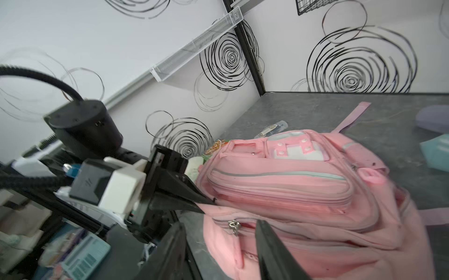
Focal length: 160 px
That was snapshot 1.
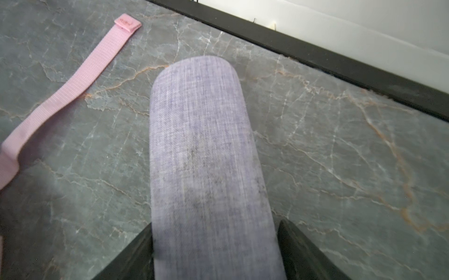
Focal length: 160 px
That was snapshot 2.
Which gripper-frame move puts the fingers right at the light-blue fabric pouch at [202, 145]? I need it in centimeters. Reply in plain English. Estimate: 0.8cm left, 4.7cm up and 1.2cm forward.
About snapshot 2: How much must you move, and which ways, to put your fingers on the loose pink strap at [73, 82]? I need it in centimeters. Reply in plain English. 14.2cm left, 6.5cm up and 10.1cm forward, gripper frame.
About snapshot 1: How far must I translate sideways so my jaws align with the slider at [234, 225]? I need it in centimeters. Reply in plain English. About 1.8cm right.
